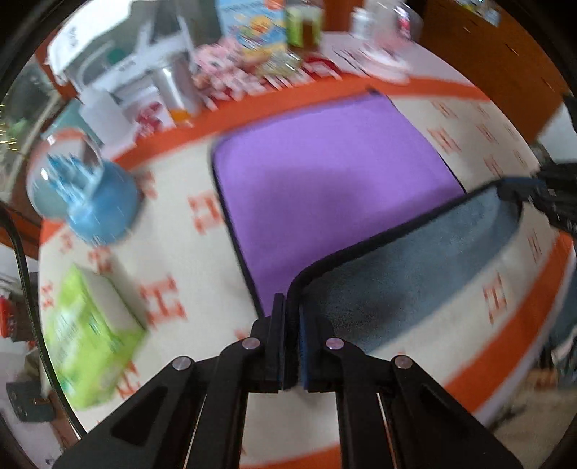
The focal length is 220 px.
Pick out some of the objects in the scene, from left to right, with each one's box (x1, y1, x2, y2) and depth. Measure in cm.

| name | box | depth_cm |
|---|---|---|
| blue container | [67, 161, 141, 245] | 17.7 |
| metal can | [151, 54, 202, 126] | 19.7 |

